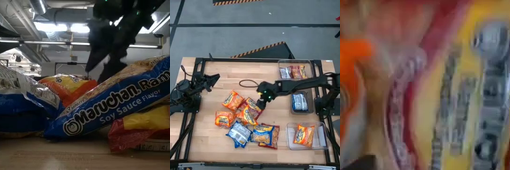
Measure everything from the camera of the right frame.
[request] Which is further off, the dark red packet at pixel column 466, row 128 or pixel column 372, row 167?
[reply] the dark red packet at pixel column 466, row 128
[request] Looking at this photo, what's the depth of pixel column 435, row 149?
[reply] roughly 6.2 in
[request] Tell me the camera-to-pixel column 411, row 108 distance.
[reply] roughly 6.5 in
